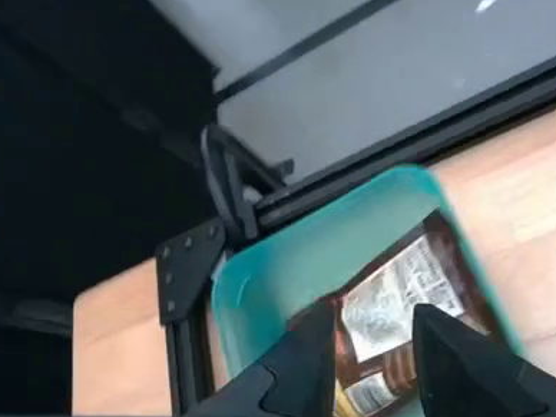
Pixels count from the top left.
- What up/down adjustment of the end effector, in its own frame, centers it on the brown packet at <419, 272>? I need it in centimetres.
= 2.4 down
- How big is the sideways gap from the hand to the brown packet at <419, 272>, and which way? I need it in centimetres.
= 2.9 to the right
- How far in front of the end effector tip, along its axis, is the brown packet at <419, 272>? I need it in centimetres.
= 9.3
